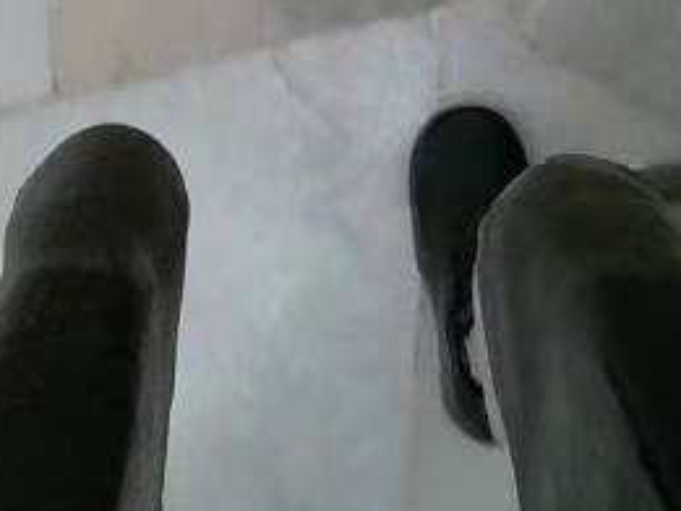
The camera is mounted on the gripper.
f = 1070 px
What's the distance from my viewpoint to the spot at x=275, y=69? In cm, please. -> The depth is 62.6 centimetres.
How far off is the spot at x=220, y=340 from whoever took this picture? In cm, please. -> I'd estimate 65.3 centimetres.
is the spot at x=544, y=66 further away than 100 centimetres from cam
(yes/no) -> no
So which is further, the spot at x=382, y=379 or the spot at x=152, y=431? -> I'd go with the spot at x=382, y=379.
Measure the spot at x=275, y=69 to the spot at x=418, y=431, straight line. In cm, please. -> roughly 23.8 centimetres
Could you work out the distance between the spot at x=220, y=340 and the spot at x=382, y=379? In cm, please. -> I get 10.2 centimetres.
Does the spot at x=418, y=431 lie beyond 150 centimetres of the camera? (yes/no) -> no
